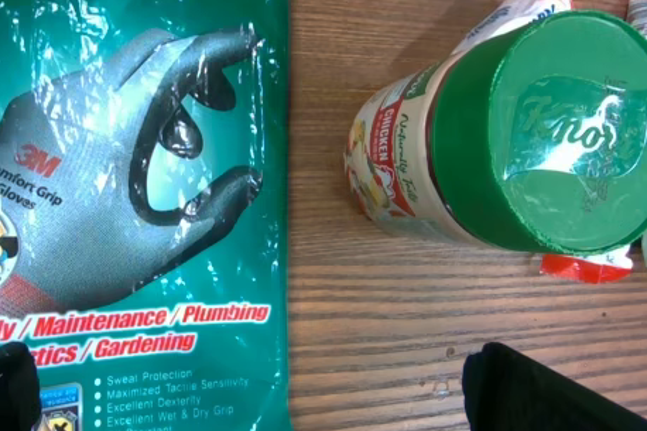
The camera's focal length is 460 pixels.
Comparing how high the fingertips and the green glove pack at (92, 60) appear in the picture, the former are lower.
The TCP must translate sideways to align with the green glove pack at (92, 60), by 6 cm left.
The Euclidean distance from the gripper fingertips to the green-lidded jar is 8 cm.
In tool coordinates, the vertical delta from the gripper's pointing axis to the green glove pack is 5 cm up.
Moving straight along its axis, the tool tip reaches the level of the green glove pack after 9 cm.
